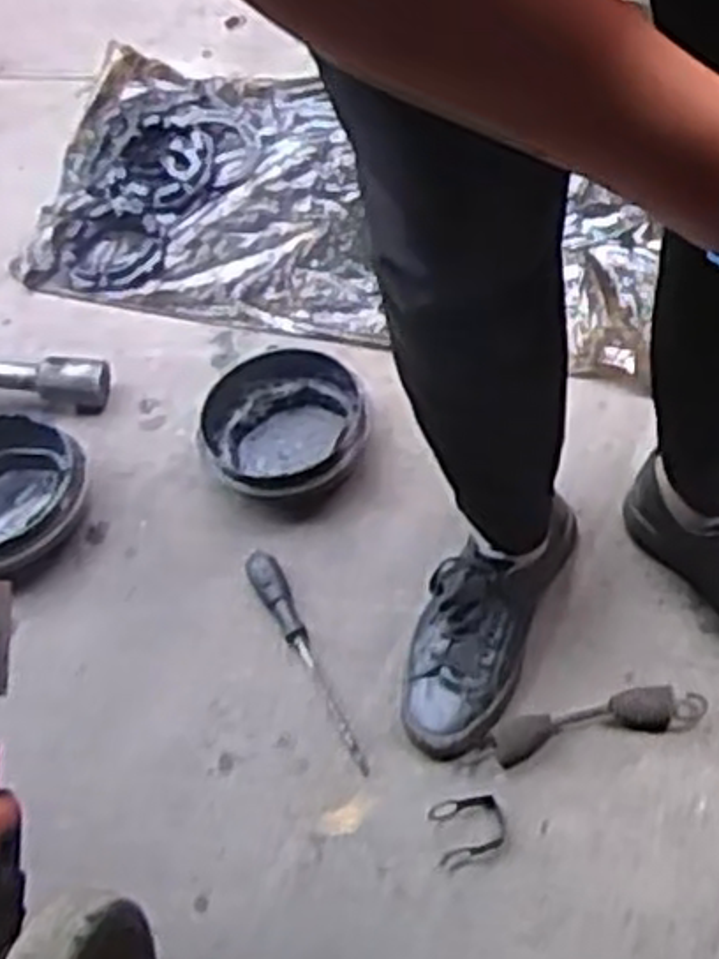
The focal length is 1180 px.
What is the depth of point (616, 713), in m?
0.966
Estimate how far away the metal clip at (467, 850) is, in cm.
93.8
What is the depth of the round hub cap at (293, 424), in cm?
116.5
